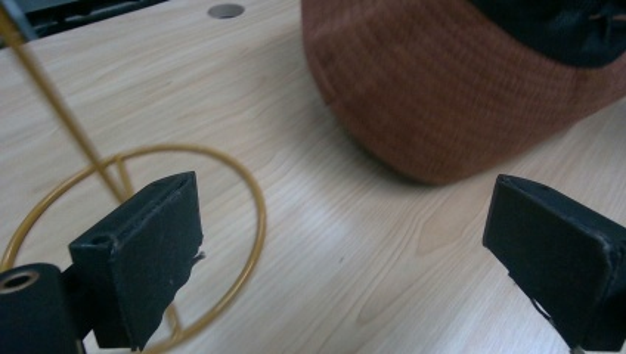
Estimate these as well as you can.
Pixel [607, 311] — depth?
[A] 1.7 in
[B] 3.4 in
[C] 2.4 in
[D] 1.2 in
C
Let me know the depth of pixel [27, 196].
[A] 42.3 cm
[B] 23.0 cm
B
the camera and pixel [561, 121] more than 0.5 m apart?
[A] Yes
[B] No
B
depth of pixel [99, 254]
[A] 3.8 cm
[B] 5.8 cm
B
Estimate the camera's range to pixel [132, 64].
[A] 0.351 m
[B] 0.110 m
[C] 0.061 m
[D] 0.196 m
A
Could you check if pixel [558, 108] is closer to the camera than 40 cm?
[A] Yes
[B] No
A
